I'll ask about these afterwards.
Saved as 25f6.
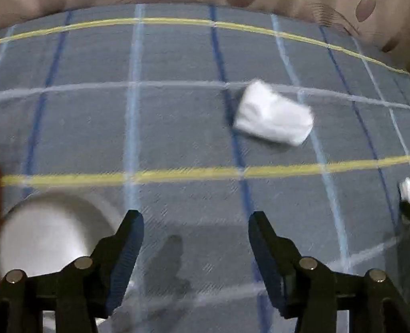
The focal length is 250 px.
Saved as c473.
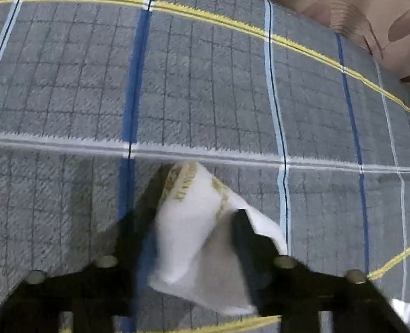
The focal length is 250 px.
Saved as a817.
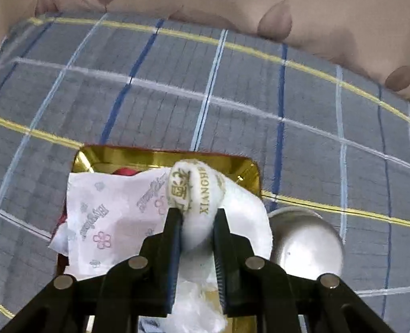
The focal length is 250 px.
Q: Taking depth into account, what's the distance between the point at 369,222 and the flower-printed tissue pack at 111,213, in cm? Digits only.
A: 32.3
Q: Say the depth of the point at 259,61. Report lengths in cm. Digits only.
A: 34.4
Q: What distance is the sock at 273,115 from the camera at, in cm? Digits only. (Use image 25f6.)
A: 22.8
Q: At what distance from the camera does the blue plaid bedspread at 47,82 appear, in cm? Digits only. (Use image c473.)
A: 11.4
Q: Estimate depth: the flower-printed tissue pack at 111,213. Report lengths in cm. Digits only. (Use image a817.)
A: 16.9
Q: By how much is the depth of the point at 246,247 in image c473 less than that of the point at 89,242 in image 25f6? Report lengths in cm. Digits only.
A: 5.1
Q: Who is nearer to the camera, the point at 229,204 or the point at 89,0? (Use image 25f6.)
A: point at 229,204
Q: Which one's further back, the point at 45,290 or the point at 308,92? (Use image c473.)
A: point at 308,92
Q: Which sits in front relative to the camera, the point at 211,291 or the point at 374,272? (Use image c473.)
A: point at 211,291
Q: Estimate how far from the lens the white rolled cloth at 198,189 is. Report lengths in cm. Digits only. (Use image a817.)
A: 12.6
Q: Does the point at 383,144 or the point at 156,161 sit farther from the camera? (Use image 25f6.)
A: point at 383,144
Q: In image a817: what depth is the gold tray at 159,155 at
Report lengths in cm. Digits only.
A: 22.2
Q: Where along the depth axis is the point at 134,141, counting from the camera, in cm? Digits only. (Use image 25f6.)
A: 22.1
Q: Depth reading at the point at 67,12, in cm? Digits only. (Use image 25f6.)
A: 26.0
